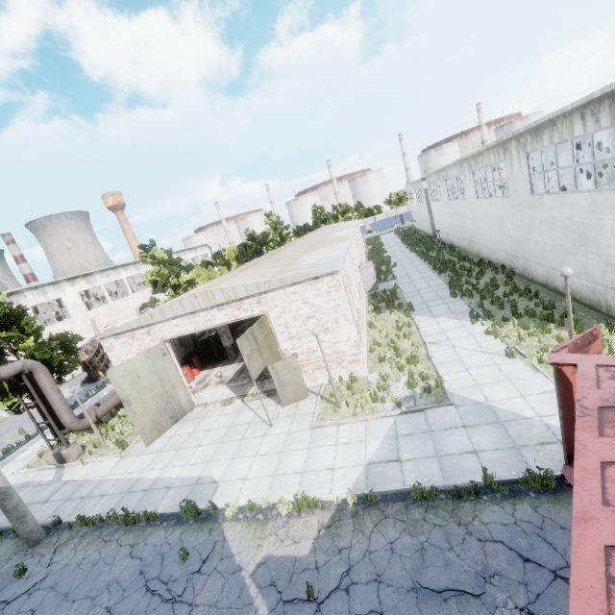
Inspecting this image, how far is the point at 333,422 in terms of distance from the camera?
11195 millimetres

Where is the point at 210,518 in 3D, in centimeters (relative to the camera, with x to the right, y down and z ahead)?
(-283, 617, 900)

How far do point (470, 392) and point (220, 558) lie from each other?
8972mm

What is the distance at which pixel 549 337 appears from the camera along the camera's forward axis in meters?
12.2

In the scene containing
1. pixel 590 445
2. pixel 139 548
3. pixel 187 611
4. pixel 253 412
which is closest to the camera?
pixel 590 445

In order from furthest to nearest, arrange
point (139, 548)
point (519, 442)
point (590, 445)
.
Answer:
point (139, 548)
point (519, 442)
point (590, 445)

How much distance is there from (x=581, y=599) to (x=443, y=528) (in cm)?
452

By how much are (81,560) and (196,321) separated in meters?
8.75

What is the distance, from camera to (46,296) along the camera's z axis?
112 feet

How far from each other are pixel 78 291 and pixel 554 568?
153 ft

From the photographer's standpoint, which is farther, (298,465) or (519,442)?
(298,465)

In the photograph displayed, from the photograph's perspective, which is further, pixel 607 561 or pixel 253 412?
pixel 253 412

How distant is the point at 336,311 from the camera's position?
13.0 m

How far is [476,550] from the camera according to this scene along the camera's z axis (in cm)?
612

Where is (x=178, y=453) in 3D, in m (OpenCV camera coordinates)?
(-5.33, 6.01, 12.69)

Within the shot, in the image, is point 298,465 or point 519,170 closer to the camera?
point 298,465

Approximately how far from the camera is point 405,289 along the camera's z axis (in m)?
24.0

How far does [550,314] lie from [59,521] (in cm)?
2075

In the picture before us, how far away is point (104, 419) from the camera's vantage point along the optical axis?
18469mm

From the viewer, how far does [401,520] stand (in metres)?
7.21

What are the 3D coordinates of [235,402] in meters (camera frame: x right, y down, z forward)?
(-3.54, 4.68, 15.21)

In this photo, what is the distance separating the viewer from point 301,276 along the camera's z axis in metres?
12.6

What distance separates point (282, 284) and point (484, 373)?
27.7ft
